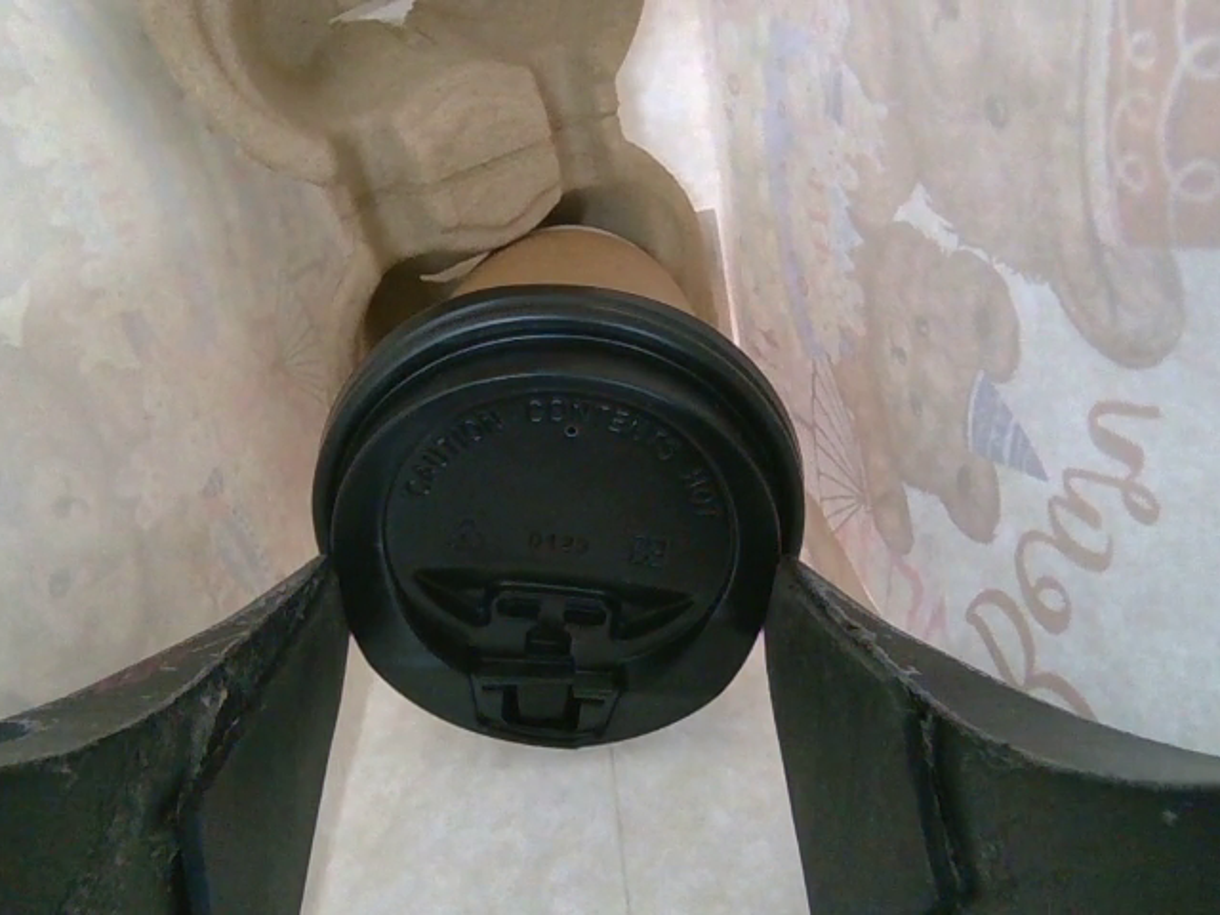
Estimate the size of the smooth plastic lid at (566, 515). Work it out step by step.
Physical span: about 8.0 cm
Edge pixels: (315, 515), (801, 515)
Span in pixels = 801 - 315 = 486 px
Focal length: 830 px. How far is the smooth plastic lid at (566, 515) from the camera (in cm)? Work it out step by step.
Depth = focal length * physical span / span in pixels = 830 * 8.0 / 486 = 13.7 cm
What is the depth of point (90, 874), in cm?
6.5
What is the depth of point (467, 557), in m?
0.14
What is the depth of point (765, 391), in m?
0.13
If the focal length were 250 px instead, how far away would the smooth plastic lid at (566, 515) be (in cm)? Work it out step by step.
Depth = focal length * physical span / span in pixels = 250 * 8.0 / 486 = 4.1 cm
